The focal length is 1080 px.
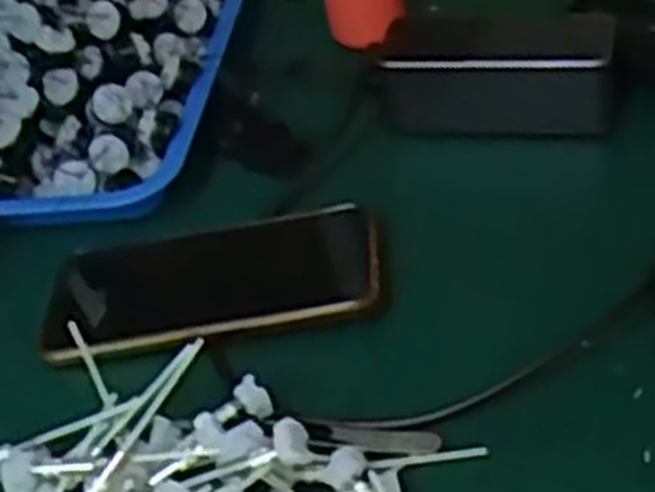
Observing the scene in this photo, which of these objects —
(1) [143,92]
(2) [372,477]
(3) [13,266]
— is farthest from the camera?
(1) [143,92]

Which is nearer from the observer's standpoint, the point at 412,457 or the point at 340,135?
the point at 412,457

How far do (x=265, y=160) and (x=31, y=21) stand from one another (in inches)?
5.97

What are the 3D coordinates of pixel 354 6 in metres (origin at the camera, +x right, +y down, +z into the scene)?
(0.017, -0.150, 0.681)

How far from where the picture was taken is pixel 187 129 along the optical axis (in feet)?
2.05

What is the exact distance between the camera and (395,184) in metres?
0.62

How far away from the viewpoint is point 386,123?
62.5 cm

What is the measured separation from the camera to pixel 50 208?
0.59 m

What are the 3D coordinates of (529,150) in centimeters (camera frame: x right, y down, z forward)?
(11.5, -5.4, 60.8)

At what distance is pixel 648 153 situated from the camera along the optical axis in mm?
601

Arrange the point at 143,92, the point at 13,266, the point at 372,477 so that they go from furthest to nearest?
the point at 143,92 > the point at 13,266 > the point at 372,477

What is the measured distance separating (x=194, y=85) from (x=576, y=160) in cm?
23.0

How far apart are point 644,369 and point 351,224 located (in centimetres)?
17.0

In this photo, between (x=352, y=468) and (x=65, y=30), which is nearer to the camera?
(x=352, y=468)

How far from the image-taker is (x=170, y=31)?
673mm

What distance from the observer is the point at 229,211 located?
0.61m

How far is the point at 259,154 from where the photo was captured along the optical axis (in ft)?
2.09

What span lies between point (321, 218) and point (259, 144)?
10.3cm

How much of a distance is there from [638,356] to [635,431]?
40 millimetres

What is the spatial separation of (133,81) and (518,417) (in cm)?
31.3

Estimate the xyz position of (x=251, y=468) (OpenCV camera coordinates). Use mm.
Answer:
(-29, 87, 424)

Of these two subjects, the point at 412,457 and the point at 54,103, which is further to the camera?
the point at 54,103

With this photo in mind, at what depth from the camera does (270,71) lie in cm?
70.4
